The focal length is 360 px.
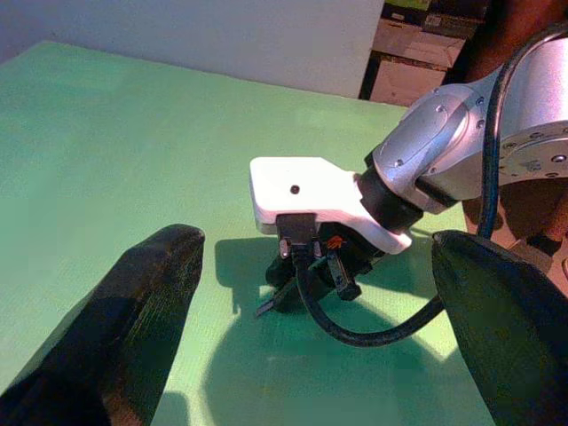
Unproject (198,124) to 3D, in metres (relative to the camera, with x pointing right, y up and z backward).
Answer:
(-0.104, 0.106, -0.422)

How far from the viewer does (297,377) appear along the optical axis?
0.816 feet

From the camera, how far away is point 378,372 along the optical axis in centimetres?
25.7

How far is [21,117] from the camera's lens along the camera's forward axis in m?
0.392

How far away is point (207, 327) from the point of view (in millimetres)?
262

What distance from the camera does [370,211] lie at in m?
0.228

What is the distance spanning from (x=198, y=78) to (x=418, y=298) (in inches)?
15.43

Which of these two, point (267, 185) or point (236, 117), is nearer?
point (267, 185)

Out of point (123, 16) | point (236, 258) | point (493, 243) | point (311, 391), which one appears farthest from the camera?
point (123, 16)

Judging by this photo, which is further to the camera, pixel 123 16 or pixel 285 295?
pixel 123 16

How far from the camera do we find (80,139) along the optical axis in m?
0.379

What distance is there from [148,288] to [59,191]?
321 mm

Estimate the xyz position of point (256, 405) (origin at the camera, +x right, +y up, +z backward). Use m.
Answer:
(-0.020, -0.124, -0.234)

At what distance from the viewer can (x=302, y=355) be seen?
0.847 ft

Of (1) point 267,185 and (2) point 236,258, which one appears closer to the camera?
(1) point 267,185

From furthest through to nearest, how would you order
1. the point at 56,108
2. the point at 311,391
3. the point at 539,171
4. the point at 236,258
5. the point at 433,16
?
the point at 433,16
the point at 56,108
the point at 236,258
the point at 311,391
the point at 539,171

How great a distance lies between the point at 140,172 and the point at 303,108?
0.224m

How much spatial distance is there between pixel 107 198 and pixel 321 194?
8.53 inches

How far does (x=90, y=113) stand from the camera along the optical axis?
1.352 ft

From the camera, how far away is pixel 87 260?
0.285 m

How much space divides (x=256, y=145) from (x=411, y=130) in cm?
22.5

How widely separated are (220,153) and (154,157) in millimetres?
68

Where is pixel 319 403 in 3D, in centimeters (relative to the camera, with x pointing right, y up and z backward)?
(2.1, -12.5, -23.8)
